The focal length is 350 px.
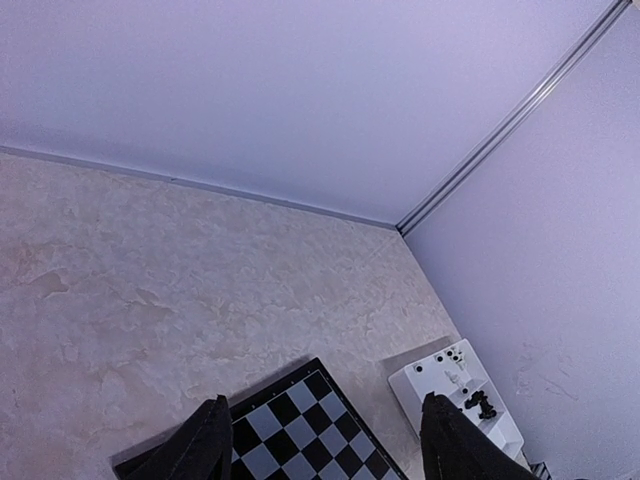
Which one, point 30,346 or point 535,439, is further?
point 535,439

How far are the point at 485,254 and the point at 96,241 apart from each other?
808 millimetres

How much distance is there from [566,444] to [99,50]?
1127 mm

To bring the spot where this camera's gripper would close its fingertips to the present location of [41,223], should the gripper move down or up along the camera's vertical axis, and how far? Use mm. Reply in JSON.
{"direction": "up", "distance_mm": 70}

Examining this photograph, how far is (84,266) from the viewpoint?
32.5cm

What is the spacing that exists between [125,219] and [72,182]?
0.093 metres

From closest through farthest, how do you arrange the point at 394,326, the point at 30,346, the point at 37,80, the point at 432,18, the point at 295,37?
the point at 30,346 → the point at 37,80 → the point at 295,37 → the point at 432,18 → the point at 394,326

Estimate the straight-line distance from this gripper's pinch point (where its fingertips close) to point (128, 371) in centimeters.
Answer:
28.1

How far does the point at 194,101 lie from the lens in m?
0.449

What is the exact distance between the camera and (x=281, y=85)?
488mm

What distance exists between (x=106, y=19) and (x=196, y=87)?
0.530ft

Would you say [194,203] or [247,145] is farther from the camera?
[247,145]

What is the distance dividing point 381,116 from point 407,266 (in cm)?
35.9

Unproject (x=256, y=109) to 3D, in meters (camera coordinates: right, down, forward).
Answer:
(-0.098, -0.199, 0.505)

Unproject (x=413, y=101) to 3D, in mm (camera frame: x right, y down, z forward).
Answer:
(173, -261, 613)

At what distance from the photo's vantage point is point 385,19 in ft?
1.483

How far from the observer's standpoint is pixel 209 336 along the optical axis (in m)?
0.378

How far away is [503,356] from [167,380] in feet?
2.448

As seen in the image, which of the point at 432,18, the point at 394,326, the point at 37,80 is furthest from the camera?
the point at 394,326

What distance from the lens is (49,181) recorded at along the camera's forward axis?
1.156 ft

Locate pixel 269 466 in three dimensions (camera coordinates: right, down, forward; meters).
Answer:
(-0.051, 0.221, 0.295)

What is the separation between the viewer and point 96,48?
32.3 cm

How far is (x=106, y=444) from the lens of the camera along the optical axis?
9.04 inches

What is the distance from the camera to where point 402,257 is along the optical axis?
82.3 centimetres

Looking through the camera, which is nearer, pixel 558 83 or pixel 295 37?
pixel 295 37

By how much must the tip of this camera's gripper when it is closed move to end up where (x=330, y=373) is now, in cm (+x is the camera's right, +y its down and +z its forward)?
(1.1, 12.7, 35.8)

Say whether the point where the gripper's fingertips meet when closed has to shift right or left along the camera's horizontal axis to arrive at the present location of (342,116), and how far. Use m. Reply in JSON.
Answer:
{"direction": "right", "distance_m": 0.035}
